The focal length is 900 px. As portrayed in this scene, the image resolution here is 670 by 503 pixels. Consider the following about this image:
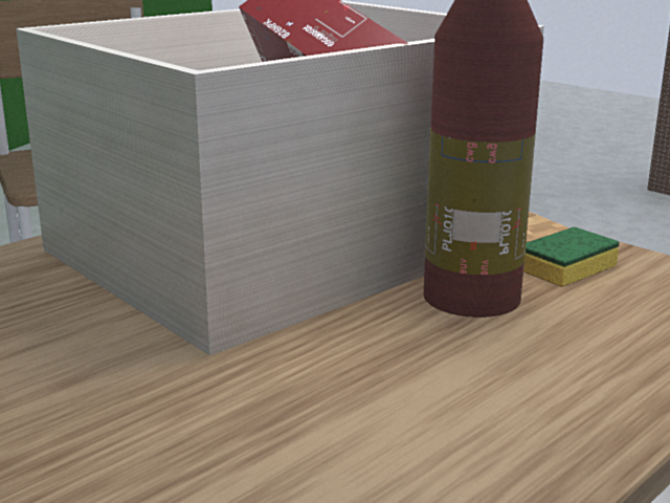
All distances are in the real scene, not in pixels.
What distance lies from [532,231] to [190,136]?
45.8cm

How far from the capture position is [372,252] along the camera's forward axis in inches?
31.32

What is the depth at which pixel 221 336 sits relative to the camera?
0.706 m

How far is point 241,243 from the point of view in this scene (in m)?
0.693

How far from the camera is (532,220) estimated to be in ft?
3.291

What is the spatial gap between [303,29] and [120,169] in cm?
20.5

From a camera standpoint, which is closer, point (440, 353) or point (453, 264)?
point (440, 353)

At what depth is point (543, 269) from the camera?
84.5 cm

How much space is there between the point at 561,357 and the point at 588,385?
0.144 ft

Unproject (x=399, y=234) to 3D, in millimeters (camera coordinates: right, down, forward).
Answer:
(58, -16, 813)

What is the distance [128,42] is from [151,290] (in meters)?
0.290

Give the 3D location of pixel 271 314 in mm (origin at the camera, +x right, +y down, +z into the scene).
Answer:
(-52, 52, 736)

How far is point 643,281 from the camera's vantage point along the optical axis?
0.849 metres

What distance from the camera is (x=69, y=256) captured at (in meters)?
0.866

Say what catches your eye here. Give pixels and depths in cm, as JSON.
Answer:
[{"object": "sponge", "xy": [570, 256], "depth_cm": 83.6}]

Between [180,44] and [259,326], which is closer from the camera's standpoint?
[259,326]

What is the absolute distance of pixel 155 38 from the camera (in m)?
0.921
